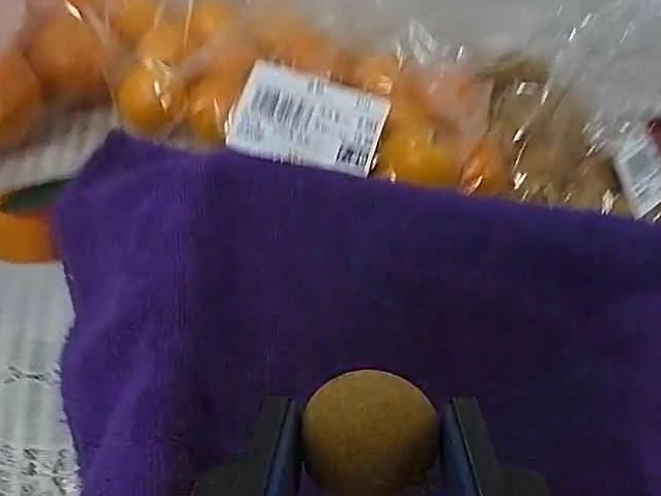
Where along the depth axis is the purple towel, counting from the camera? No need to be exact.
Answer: approximately 228 mm
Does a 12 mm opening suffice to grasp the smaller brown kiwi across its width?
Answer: no
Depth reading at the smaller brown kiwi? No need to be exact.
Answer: approximately 111 mm
